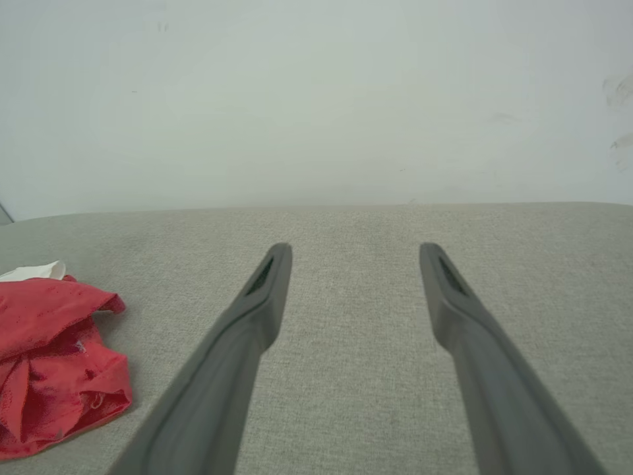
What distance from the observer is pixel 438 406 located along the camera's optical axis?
0.20 m

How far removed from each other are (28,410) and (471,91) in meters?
0.63

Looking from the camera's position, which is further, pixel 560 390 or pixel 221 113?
pixel 221 113

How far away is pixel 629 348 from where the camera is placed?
20.9cm

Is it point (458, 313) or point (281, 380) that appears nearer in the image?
point (458, 313)

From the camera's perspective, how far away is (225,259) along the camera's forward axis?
1.222 ft

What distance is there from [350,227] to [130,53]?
511 mm

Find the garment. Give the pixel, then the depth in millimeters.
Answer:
[30,344], 249 millimeters

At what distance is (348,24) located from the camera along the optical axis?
0.48 meters

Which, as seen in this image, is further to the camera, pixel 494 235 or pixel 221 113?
pixel 221 113

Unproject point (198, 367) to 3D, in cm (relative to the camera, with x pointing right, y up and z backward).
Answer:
(-2.4, -2.7, -7.0)

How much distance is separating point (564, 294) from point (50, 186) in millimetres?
1007

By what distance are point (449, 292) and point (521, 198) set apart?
598 millimetres

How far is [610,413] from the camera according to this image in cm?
17.9

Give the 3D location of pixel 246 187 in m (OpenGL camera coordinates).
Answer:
(-0.140, 0.104, -0.675)

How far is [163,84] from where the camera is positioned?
1.951 ft

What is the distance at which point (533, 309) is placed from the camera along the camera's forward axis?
250 millimetres

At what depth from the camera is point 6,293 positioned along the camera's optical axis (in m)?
0.27
